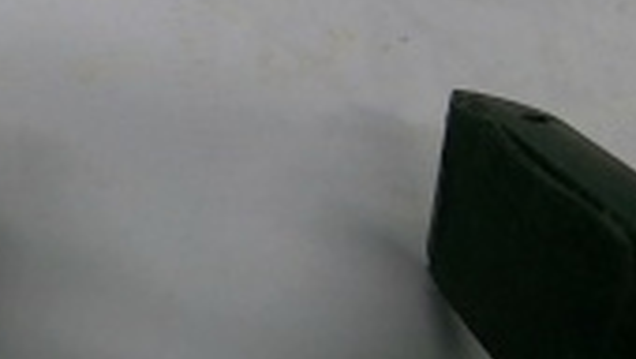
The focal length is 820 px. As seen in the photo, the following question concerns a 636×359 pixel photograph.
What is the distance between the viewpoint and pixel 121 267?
0.109m

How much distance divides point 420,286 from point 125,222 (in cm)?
4.2

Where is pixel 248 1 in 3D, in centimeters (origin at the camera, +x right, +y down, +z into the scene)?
(-1.1, -2.9, 13.4)

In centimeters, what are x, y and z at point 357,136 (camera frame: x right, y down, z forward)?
(0.5, -0.7, 12.7)

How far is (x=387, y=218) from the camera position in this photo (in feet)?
0.403

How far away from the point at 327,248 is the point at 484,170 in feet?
0.112

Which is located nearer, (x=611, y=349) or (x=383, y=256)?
(x=611, y=349)

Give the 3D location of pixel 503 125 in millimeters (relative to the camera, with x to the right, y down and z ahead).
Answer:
(18, -6, 89)

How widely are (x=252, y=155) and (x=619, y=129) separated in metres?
0.059

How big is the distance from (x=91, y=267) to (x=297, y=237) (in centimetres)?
2.9

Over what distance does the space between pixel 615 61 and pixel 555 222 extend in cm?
7.4

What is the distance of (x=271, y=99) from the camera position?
0.126 m

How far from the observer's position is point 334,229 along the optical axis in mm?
120

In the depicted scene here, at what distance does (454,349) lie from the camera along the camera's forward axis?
0.385ft

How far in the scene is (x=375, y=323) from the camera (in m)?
0.116

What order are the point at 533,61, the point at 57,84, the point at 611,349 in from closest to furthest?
the point at 611,349 → the point at 57,84 → the point at 533,61

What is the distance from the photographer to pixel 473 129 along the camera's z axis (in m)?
0.091

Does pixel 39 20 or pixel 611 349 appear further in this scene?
pixel 39 20

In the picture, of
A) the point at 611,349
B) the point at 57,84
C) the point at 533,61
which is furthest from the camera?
the point at 533,61

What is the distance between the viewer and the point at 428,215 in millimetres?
125

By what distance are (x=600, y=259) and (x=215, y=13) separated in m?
0.076

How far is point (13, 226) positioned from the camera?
0.353 ft
